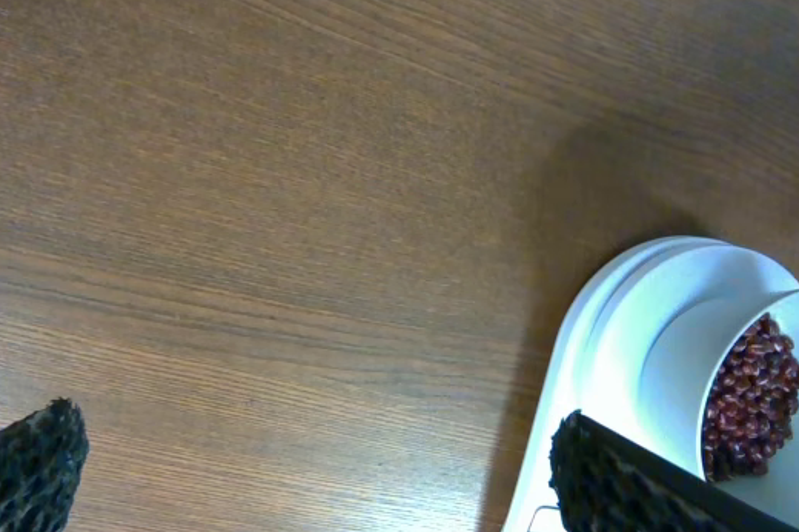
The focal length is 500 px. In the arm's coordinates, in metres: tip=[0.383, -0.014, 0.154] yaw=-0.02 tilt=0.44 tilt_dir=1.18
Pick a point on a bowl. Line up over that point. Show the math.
Bowl: pixel (693, 343)
Spot straight below the gripper: (272, 312)
Offset right in the image ≈ 0.191 m
Offset up in the image ≈ -0.010 m
Image right, in the arm's axes = (cos(yaw), sin(yaw)) = (cos(-0.02), sin(-0.02)) = (1.000, -0.020)
Image up, in the arm's axes = (-sin(yaw), cos(yaw)) = (0.020, 1.000)
Move = offset right * image right + offset up * image up = 0.191 * (1.000, -0.020) + (-0.010) * (0.020, 1.000) = (0.191, -0.014) m
Goal = tip + move = (0.383, -0.014) + (0.191, -0.014) = (0.574, -0.028) m
Distance to move = sqrt(0.191^2 + (-0.014)^2) = 0.192 m
Lined up already (within 0.02 m)? 0.192 >= 0.02, so no
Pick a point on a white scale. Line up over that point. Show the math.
White scale: pixel (676, 272)
Spot straight below the gripper: (272, 312)
Offset right in the image ≈ 0.203 m
Offset up in the image ≈ 0.022 m
Image right, in the arm's axes = (cos(yaw), sin(yaw)) = (cos(-0.02), sin(-0.02)) = (1.000, -0.020)
Image up, in the arm's axes = (-sin(yaw), cos(yaw)) = (0.020, 1.000)
Move = offset right * image right + offset up * image up = 0.203 * (1.000, -0.020) + 0.022 * (0.020, 1.000) = (0.203, 0.018) m
Goal = tip + move = (0.383, -0.014) + (0.203, 0.018) = (0.586, 0.004) m
Distance to move = sqrt(0.203^2 + 0.018^2) = 0.204 m
Lined up already (within 0.02 m)? 0.204 >= 0.02, so no
